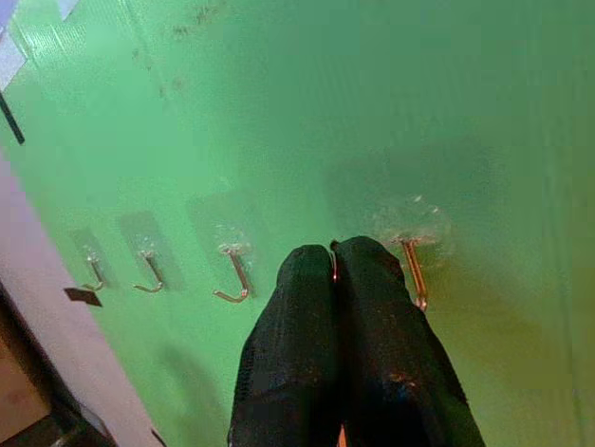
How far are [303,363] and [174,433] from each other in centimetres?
39.7

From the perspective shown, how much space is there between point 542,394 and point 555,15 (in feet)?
0.34

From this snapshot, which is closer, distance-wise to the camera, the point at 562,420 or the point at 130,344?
the point at 562,420

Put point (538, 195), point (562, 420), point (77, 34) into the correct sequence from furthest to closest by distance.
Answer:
point (77, 34) → point (562, 420) → point (538, 195)

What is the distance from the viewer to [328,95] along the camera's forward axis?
11.7cm

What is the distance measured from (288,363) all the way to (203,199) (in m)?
0.13

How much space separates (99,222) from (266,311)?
0.782 feet

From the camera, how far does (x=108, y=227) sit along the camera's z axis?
0.870ft

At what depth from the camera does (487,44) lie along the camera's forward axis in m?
0.09

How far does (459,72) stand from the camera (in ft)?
0.30

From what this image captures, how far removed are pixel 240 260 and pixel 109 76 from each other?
11.2 cm

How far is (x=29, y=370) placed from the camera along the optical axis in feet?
2.40

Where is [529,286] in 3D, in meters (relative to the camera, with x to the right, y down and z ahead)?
(0.063, 0.017, 0.103)

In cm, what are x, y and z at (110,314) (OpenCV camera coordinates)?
(-17.1, 8.3, 35.0)

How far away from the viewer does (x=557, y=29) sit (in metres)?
0.08

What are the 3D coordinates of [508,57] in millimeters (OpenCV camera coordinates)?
(48, -37, 85)

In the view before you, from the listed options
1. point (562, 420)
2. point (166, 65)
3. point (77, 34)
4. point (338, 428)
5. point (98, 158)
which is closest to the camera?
point (338, 428)

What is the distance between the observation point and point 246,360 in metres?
0.07

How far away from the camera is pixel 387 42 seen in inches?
3.91

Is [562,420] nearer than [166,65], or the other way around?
[562,420]

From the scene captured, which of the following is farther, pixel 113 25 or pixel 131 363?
pixel 131 363

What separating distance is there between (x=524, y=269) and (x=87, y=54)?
0.21 meters

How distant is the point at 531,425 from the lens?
0.397 ft
